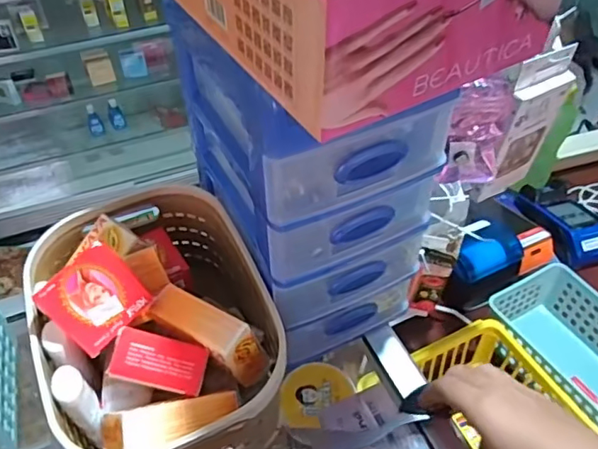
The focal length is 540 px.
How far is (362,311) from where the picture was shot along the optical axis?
458mm

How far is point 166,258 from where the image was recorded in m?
0.452

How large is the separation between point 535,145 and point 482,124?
9.2cm

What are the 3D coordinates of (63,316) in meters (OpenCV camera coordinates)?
(-0.156, 0.061, 0.354)

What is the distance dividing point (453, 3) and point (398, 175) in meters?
0.143

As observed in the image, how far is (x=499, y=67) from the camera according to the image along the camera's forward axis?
26.5 centimetres

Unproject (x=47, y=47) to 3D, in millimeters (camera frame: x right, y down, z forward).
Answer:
(-748, -527, 1587)

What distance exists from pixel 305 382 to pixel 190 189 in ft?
0.863

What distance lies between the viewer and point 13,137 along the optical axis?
183.9cm

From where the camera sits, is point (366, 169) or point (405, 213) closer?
point (366, 169)

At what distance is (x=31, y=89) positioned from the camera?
160.3 cm

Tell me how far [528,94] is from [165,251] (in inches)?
12.92

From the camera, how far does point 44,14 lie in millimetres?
1533

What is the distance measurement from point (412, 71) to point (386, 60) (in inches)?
0.75

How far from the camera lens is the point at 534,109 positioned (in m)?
0.445

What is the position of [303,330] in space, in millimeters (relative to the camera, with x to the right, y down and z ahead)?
(4, 86, 432)

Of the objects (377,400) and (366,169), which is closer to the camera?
(366,169)

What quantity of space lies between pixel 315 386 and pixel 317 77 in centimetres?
44.4

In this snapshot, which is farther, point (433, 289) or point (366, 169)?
point (433, 289)

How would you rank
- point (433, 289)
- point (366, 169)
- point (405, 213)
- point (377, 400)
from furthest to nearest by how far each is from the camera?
point (433, 289)
point (377, 400)
point (405, 213)
point (366, 169)

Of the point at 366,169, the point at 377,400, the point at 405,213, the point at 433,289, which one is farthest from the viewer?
the point at 433,289

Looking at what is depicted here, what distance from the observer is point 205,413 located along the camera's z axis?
337 mm

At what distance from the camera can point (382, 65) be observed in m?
0.223
